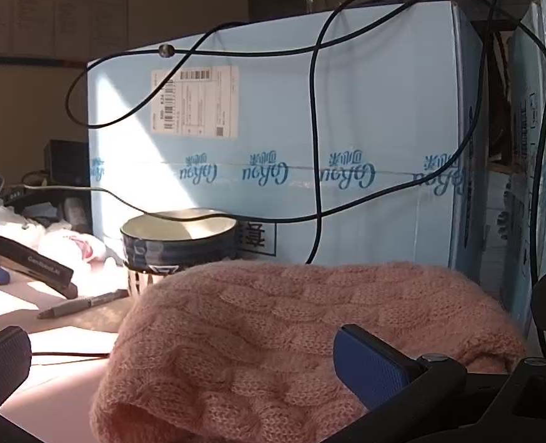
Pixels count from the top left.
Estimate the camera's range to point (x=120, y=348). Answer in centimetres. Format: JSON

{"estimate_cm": 20.7}

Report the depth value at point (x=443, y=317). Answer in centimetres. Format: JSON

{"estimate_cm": 22.4}

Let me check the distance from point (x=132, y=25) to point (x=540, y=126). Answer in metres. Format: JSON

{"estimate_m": 2.354}

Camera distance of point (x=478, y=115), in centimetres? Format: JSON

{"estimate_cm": 36.7}

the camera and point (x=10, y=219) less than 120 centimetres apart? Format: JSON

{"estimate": true}

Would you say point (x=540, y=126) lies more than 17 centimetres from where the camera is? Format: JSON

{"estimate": true}

